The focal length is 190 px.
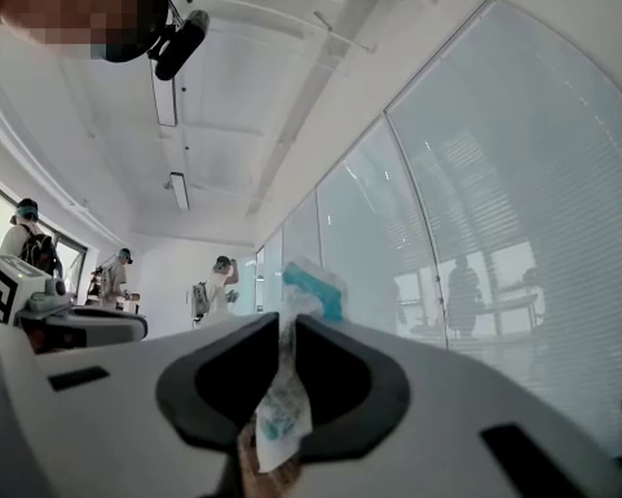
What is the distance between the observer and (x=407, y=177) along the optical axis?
1.091m

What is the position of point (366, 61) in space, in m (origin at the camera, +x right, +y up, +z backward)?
(0.579, 1.730, -1.325)

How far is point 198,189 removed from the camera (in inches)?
148.43

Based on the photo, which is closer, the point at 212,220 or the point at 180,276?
the point at 180,276

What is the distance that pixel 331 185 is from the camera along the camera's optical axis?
1.893m

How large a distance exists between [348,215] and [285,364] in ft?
5.219

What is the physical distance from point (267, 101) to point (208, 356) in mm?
2861

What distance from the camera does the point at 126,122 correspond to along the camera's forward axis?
5.568 feet

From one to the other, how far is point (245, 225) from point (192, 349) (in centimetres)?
537.2

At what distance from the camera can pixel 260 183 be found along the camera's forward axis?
12.648 ft

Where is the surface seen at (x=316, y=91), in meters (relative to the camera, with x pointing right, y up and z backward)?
(0.112, 2.066, -2.083)

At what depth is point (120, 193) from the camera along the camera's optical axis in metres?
2.838

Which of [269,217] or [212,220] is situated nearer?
[269,217]

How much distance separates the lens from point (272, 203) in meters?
3.801

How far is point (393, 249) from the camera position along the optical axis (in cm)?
118.8

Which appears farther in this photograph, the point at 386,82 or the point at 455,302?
the point at 386,82

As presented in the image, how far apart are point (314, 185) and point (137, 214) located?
459.3 centimetres
